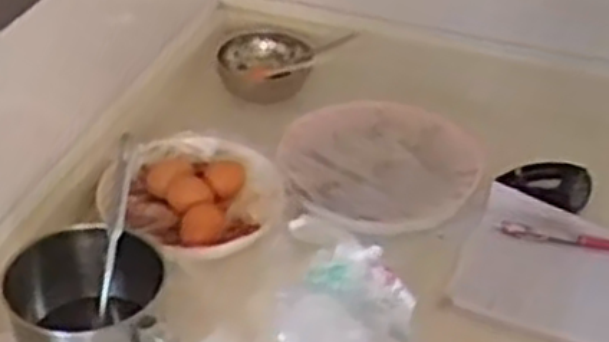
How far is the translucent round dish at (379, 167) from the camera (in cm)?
114.1
